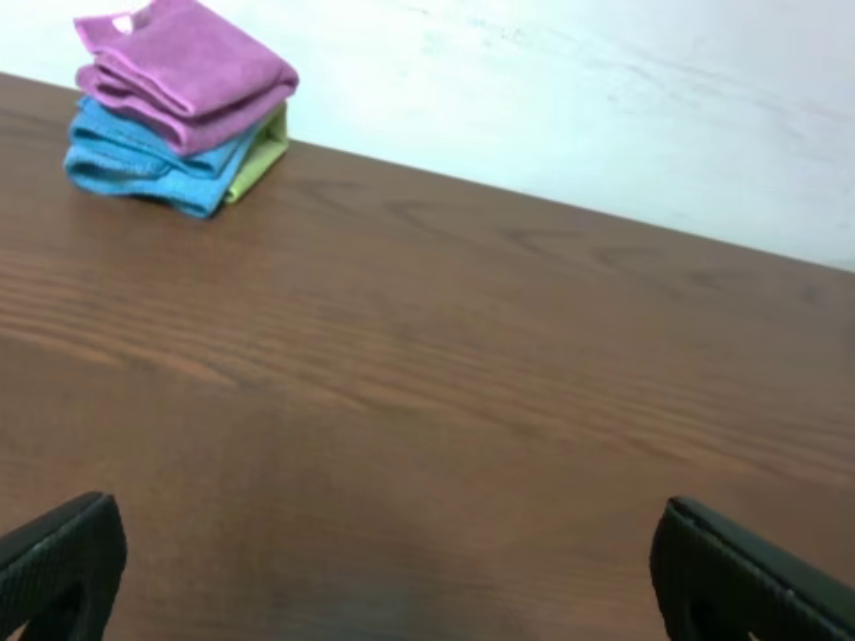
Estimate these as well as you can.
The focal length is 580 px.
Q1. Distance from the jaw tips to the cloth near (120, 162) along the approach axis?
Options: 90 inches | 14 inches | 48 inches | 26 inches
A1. 14 inches

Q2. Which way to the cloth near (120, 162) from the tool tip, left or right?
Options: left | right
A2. left

